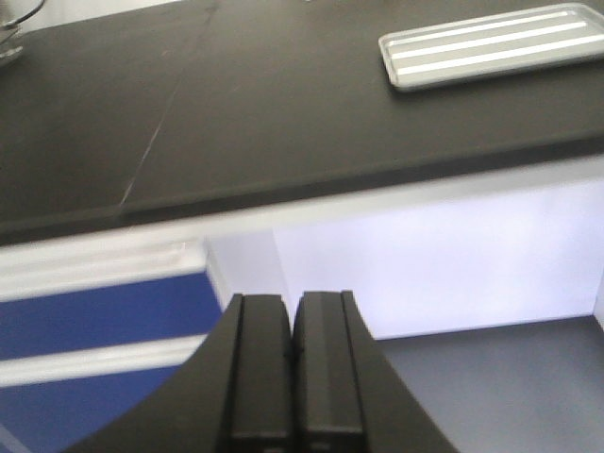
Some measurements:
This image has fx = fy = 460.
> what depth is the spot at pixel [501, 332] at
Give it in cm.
110.2 cm
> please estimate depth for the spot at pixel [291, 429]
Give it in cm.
7.9 cm
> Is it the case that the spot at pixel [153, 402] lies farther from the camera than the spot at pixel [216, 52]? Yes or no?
No
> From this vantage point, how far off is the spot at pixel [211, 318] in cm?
53.9 cm
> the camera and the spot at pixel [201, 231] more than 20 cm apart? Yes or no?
Yes
